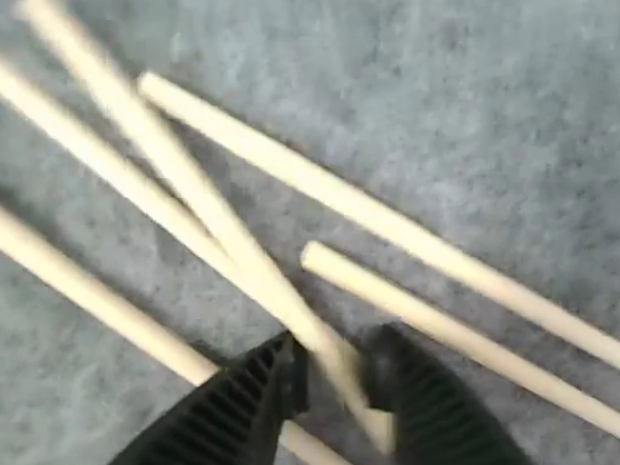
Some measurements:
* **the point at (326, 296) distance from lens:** 14.1 centimetres
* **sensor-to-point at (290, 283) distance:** 13.6 centimetres
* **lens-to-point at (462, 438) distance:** 9.4 centimetres
